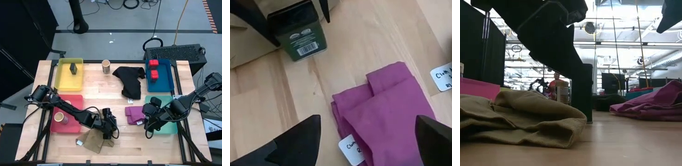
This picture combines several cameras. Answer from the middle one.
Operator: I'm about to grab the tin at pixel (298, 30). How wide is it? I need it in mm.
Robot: 56 millimeters
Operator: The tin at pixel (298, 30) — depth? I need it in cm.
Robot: 24.6 centimeters
